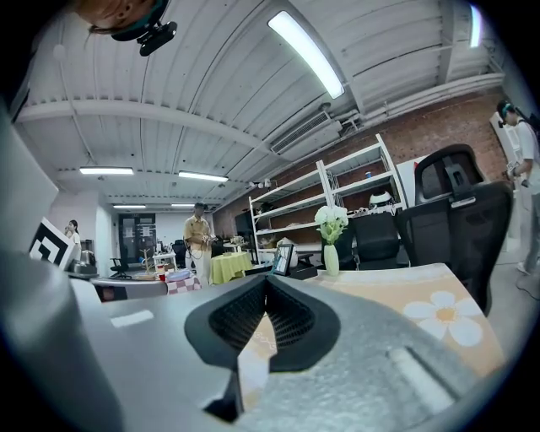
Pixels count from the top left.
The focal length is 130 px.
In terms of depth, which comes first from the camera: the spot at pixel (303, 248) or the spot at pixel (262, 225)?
The spot at pixel (303, 248)
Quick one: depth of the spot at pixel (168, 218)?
4.47 metres
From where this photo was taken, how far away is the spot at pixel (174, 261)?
2.76 metres
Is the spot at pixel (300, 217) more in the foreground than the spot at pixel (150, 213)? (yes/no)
Yes
